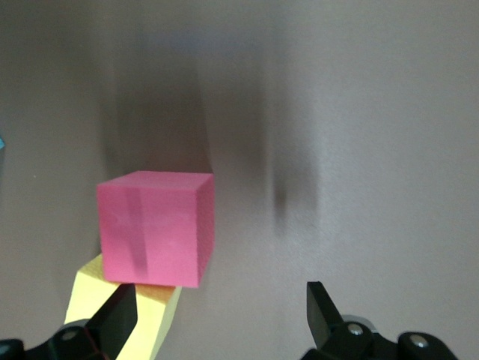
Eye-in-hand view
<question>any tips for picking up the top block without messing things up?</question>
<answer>grip it gently by its sides and lift it straight up so the block under it doesn't get knocked.</answer>
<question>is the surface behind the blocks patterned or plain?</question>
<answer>plain grey with blurry shadows</answer>
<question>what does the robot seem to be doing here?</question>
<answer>stacking or moving blocks</answer>
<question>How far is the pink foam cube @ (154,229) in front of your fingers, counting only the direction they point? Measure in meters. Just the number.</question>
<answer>0.006</answer>
